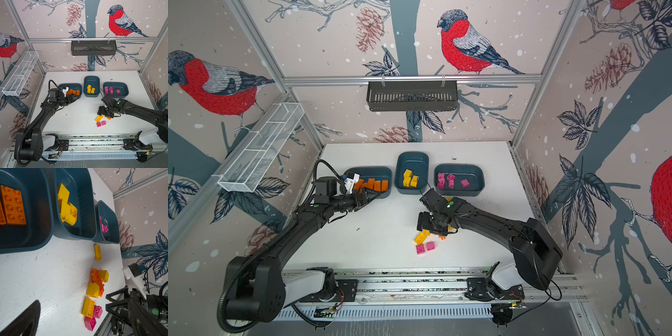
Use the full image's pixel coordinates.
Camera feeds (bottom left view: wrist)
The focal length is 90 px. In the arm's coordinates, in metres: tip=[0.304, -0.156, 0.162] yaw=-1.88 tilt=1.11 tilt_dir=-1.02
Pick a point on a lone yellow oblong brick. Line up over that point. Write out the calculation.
Lone yellow oblong brick: at (97, 252)
Where the gripper would land: (20, 293)
Error right in the image ≈ 0.278 m
Error up in the image ≈ 0.131 m
Image right, in the arm's axes = (cos(yaw), sin(yaw)) = (cos(-1.88), sin(-1.88)) = (-0.304, -0.953)
Image up, in the arm's axes = (-sin(yaw), cos(yaw)) = (0.953, -0.304)
Move = error right × image right + error up × image up = 0.278 × (-0.304, -0.953) + 0.131 × (0.953, -0.304) = (0.040, -0.305) m
Goal = tip + move = (0.304, -0.156) + (0.040, -0.305) = (0.344, -0.461) m
Distance to move = √(0.040² + (-0.305)²) = 0.308 m
Lined up already (within 0.02 m)? 0.308 ≥ 0.02, so no
